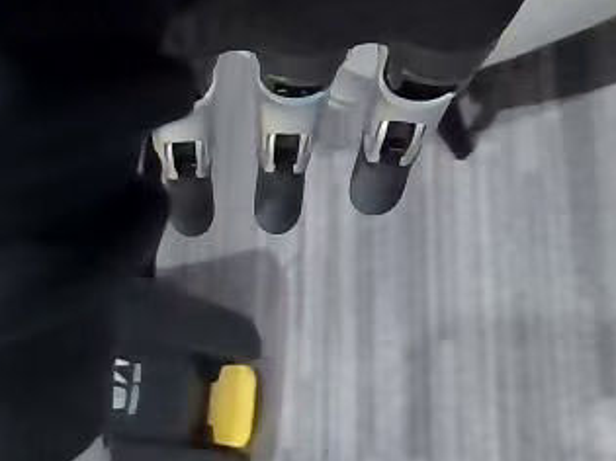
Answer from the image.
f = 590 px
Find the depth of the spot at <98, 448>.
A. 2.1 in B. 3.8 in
A
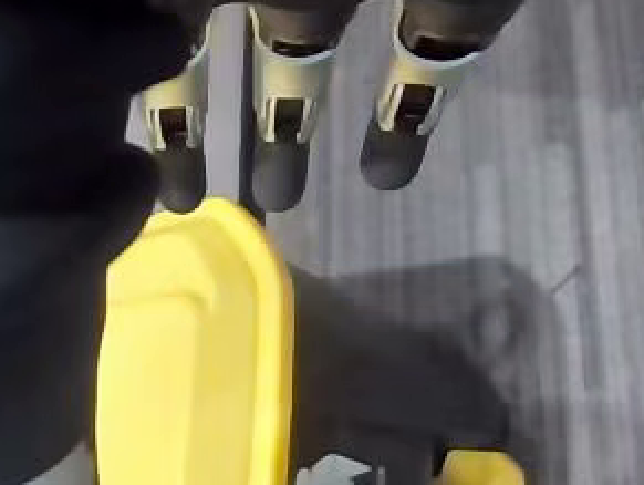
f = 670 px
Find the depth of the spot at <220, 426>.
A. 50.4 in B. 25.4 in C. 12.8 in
C
